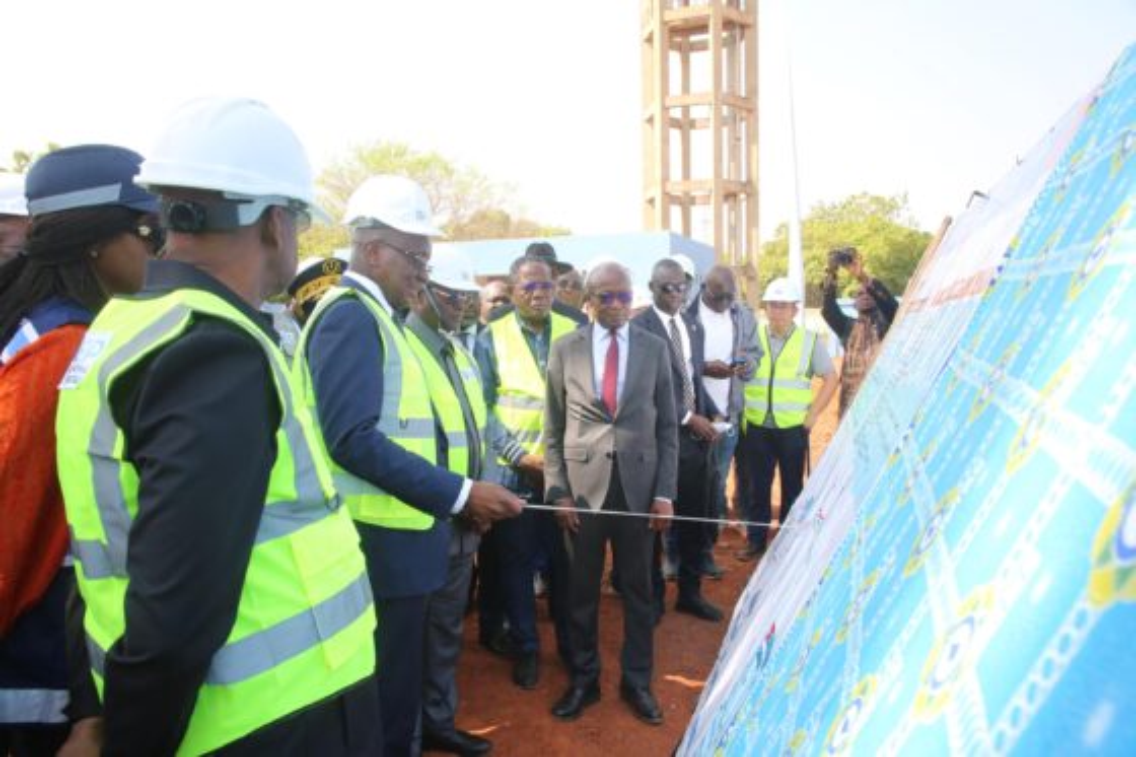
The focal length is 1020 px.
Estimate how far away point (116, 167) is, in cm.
219.9
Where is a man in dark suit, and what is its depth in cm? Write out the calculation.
Position in the image: (388, 437)
Opposite edges: (368, 181), (416, 749)
Size in the image = √((416 − 368)² + (749 − 181)²) = 570 px
Actual size ≈ 152.1 cm
Depth = focal length × actual size ÷ size in the image = 1020 × 152.1 ÷ 570 = 272.2 cm
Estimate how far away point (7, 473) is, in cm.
195.6
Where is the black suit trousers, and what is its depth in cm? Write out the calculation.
Position in the image: (631, 589)
Opposite edges: (613, 465), (629, 684)
Size in the image = √((629 − 613)² + (684 − 465)²) = 220 px
Actual size ≈ 81.6 cm
Depth = focal length × actual size ÷ size in the image = 1020 × 81.6 ÷ 220 = 378.3 cm
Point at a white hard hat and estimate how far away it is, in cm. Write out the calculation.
Position in the image: (232, 153)
Opposite edges: (157, 141), (311, 167)
Size in the image = √((311 − 157)² + (167 − 141)²) = 156 px
Actual size ≈ 28.5 cm
Depth = focal length × actual size ÷ size in the image = 1020 × 28.5 ÷ 156 = 186.3 cm
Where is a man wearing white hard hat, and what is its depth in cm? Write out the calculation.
Position in the image: (216, 475)
Opposite edges: (191, 104), (228, 749)
Size in the image = √((228 − 191)² + (749 − 104)²) = 646 px
Actual size ≈ 109.9 cm
Depth = focal length × actual size ÷ size in the image = 1020 × 109.9 ÷ 646 = 173.5 cm
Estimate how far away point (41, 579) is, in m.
2.026
